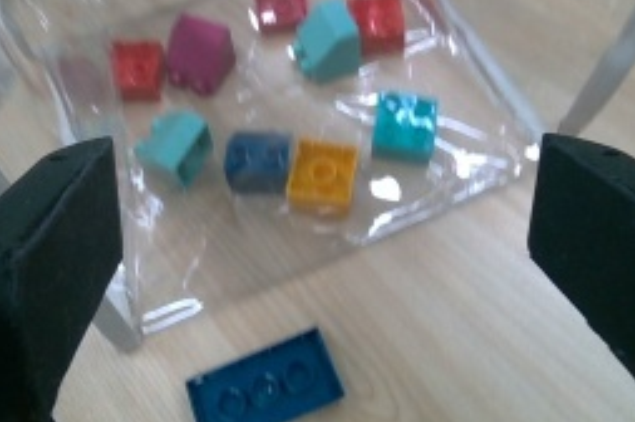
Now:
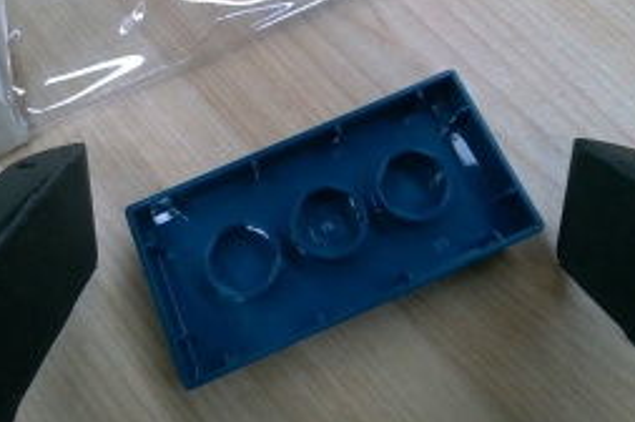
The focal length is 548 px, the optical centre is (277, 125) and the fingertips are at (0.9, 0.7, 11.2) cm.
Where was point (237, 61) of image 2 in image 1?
[233, 309]
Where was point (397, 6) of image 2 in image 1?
[304, 284]
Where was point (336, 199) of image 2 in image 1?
[268, 380]
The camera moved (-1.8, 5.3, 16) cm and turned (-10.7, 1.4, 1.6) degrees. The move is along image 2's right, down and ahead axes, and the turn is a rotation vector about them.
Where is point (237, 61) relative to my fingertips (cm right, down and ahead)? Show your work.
Same point in image 1: (233, 309)
Lens distortion: small
Without the rotation = (233, 309) rotated by (10.7, -1.4, -1.6) degrees = (225, 202)
Disparity in y = 202 - 61 = 141 px
Pixels from centre = 202 - 125 = 77 px
Depth = (focal length · move down - pixels from centre · move ahead) / disparity = (548 · 5.3 - 77 · 16) / 141 = (2904.4 - 1232) / 141 = 1672.4 / 141 = 11.9 cm
Right of the camera = (x - centre x) · depth / focal length = (237 - 277) · 11.9 / 548 = -0.9 cm
Down from the camera = (y - centre y) · depth / focal length = (61 - 125) · 11.9 / 548 = -1.4 cm
From the fingertips = (right, down, depth) - fingertips = (-0.9, -1.4, 11.9) - (0.9, 0.7, 11.2) = (-1.8, -2.1, 0.7) cm
Would closing now pinch that exact spot? maybe
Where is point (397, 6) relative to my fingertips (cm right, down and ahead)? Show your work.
Same point in image 1: (304, 284)
Lens distortion: small
Without the rotation = (304, 284) rotated by (10.7, -1.4, -1.6) degrees = (293, 177)
Disparity in y = 177 - 6 = 171 px
Pixels from centre = 177 - 125 = 52 px
Depth = (focal length · move down - pixels from centre · move ahead) / disparity = (548 · 5.3 - 52 · 16) / 171 = (2904.4 - 832) / 171 = 2072.4 / 171 = 12.1 cm
Right of the camera = (x - centre x) · depth / focal length = (397 - 277) · 12.1 / 548 = 2.6 cm
Down from the camera = (y - centre y) · depth / focal length = (6 - 125) · 12.1 / 548 = -2.6 cm
From the fingertips = (right, down, depth) - fingertips = (2.6, -2.6, 12.1) - (0.9, 0.7, 11.2) = (1.7, -3.3, 0.9) cm
Would closing now pinch that exact spot? no
